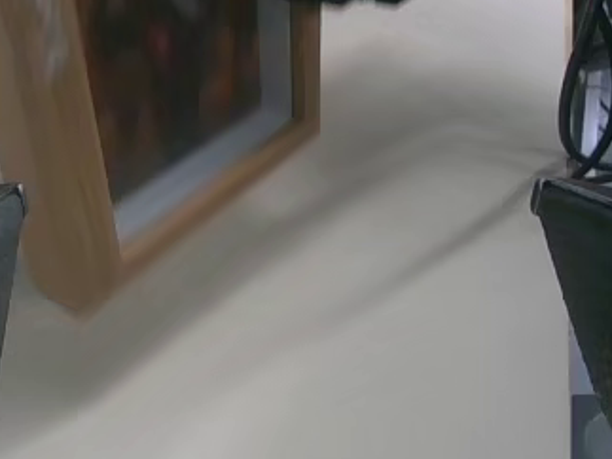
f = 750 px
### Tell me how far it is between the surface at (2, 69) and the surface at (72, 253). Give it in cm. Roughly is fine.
6cm.

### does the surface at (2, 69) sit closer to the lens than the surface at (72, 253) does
Yes.

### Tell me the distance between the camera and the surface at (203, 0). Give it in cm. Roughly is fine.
23cm.

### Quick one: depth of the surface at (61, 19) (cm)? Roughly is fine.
17cm.

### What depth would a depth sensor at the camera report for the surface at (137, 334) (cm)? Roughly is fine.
26cm.

